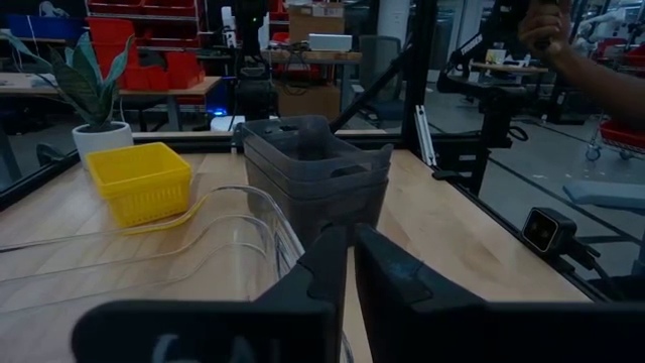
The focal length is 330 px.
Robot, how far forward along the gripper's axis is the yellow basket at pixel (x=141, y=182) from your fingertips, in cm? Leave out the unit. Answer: 29.7
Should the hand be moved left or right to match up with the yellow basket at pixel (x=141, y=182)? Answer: left
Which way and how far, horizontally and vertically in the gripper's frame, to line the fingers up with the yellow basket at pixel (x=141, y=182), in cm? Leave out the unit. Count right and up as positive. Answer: [-24.8, -8.4]
